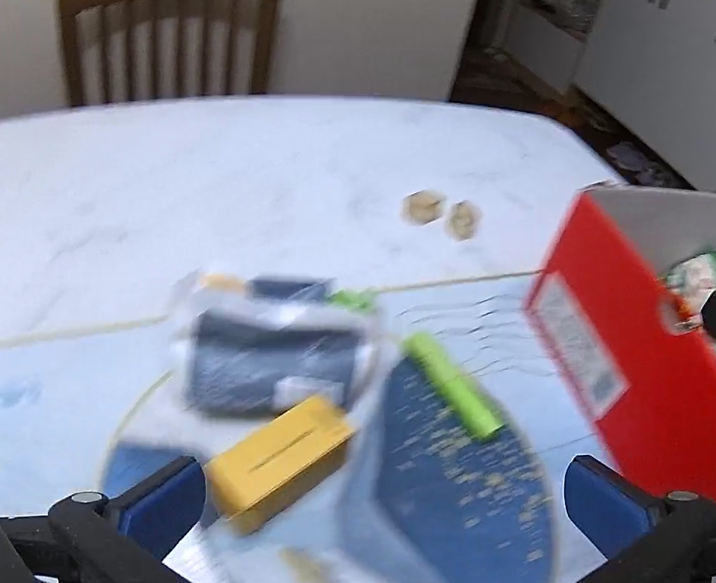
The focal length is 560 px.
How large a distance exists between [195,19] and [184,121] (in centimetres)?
67.8

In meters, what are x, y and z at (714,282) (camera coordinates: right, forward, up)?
(0.296, 0.399, 0.012)

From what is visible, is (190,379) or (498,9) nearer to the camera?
(190,379)

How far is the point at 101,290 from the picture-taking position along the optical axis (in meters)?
0.353

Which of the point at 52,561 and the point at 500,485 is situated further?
the point at 500,485

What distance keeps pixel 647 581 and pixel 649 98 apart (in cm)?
253.6

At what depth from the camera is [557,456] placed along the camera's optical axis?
31.6 centimetres

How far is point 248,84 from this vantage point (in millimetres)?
1153

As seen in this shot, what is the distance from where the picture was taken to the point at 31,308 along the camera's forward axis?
33.1 centimetres

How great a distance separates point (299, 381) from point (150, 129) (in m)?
0.335

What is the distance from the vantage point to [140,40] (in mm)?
1019

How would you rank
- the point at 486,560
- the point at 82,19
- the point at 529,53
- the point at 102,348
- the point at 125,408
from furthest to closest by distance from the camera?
1. the point at 529,53
2. the point at 82,19
3. the point at 102,348
4. the point at 125,408
5. the point at 486,560

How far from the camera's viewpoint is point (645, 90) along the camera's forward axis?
2.107 meters

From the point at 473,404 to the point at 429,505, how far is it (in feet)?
0.218

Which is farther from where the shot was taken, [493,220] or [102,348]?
[493,220]

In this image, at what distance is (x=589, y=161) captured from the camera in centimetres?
61.3

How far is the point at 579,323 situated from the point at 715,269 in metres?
0.173

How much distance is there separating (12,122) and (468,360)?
20.00 inches

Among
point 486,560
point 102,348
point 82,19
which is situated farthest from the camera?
point 82,19

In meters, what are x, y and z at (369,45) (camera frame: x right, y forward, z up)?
(0.023, 1.282, 0.603)

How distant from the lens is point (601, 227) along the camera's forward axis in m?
0.316

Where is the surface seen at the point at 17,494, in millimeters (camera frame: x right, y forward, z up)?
(-182, 243, -103)

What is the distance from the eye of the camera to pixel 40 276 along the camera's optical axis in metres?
0.352
